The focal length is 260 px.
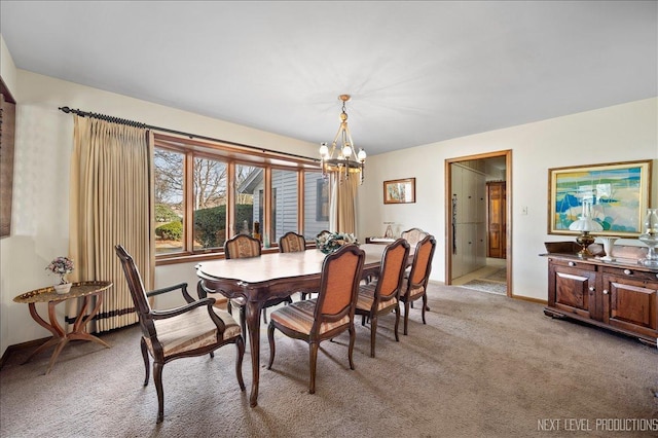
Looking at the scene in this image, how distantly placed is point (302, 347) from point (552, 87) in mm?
3631

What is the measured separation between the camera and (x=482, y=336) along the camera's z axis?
271cm

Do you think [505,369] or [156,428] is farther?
[505,369]

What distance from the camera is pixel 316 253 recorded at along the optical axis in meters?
3.27

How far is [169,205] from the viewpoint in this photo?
3.49 m

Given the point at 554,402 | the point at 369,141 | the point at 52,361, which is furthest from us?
the point at 369,141

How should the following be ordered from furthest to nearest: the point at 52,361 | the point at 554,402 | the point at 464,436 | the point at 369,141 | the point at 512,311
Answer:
the point at 369,141 → the point at 512,311 → the point at 52,361 → the point at 554,402 → the point at 464,436

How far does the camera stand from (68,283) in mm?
2336

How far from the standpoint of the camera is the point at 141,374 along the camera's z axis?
2082 millimetres

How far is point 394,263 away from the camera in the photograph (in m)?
2.44

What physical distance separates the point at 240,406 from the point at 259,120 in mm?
3298

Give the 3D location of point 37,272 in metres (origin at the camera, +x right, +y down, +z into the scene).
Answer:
(-2.75, 0.51, 2.50)

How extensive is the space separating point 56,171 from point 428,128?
4.50 metres

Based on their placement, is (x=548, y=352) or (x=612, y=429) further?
(x=548, y=352)

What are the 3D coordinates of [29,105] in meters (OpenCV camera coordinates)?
(-2.79, -1.06, 2.46)

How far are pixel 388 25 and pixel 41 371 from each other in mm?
3721

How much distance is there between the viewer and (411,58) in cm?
220

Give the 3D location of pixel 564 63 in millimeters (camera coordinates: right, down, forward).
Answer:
(2032, -1341, 2275)

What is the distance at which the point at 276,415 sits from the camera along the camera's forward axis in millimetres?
1647

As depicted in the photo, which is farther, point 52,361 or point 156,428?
point 52,361

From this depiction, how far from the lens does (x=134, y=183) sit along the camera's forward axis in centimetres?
293

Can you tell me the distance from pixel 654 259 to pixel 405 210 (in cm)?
321

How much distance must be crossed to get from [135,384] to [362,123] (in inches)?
147
